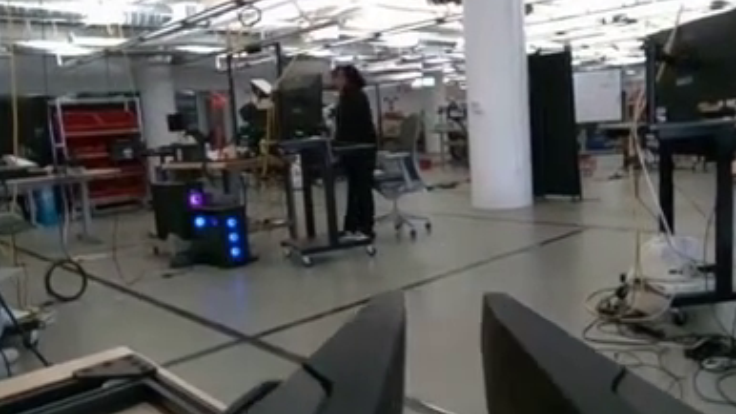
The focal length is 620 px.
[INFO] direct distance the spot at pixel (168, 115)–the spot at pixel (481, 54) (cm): 297
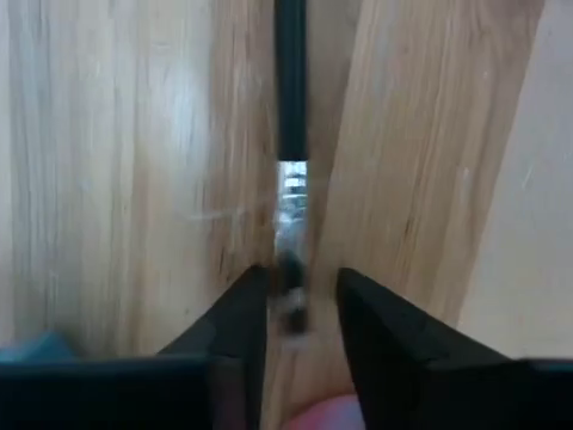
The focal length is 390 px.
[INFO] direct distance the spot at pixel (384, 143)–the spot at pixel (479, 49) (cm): 3
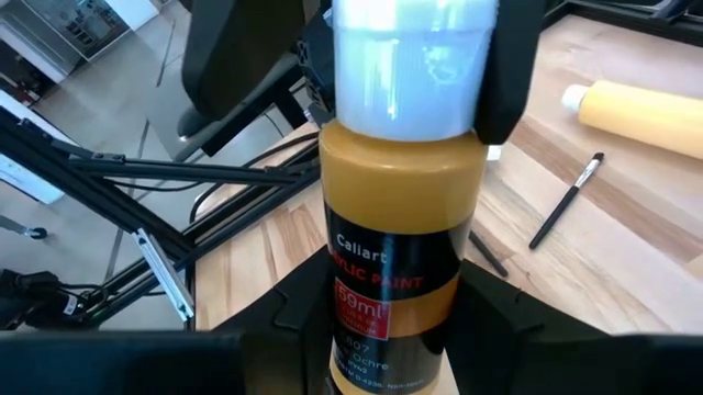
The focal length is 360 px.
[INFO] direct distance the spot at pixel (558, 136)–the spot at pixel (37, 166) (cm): 63
